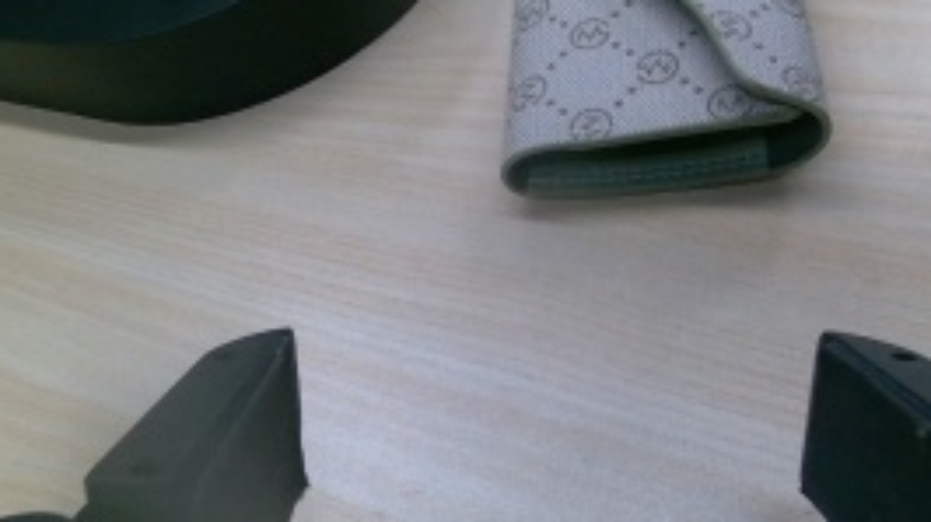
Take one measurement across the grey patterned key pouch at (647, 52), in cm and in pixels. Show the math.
Physical span: about 6.1 cm
Edge pixels: (516, 52), (813, 52)
Apparent span = 813 - 516 = 297 px
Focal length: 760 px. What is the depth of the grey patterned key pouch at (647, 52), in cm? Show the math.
Distance = focal length * physical span / apparent span = 760 * 6.1 / 297 = 15.6 cm
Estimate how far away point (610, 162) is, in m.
0.162
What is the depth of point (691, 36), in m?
0.156
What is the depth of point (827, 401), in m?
0.092
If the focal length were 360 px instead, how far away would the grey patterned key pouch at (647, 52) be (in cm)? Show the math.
Distance = focal length * physical span / apparent span = 360 * 6.1 / 297 = 7.4 cm
